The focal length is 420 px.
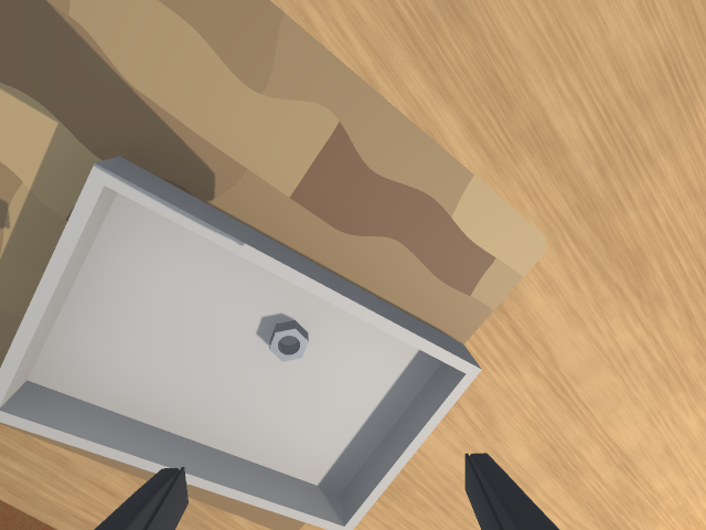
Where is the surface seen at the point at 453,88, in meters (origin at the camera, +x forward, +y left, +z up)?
(0.211, -0.051, 0.088)

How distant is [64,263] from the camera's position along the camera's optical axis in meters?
0.187

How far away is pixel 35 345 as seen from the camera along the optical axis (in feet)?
0.687

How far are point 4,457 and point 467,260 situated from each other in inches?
11.73

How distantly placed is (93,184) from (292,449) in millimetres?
194

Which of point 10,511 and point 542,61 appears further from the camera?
point 10,511

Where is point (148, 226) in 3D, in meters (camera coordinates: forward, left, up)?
(0.210, 0.103, 0.019)

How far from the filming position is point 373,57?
201mm

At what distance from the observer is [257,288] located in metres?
0.230

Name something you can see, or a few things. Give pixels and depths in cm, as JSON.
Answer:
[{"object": "nut", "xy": [285, 349], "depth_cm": 24.0}, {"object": "tray", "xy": [200, 368], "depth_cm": 24.2}]

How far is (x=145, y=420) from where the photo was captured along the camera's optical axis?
0.818 feet

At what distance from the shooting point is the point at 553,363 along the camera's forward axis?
282 mm

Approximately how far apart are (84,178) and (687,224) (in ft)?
1.115

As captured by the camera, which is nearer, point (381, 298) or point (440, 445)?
point (381, 298)

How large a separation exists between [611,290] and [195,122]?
0.263m

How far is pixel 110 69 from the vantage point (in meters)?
0.187

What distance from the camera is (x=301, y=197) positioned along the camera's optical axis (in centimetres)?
21.9
